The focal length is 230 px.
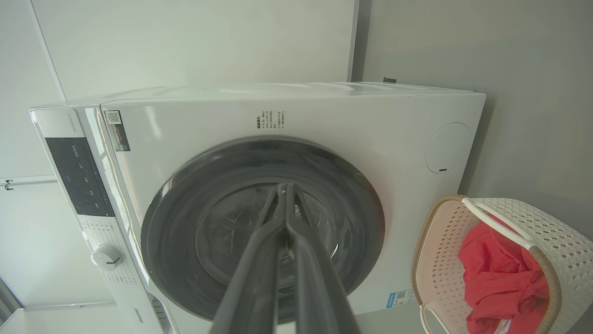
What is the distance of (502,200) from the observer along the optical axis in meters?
0.385
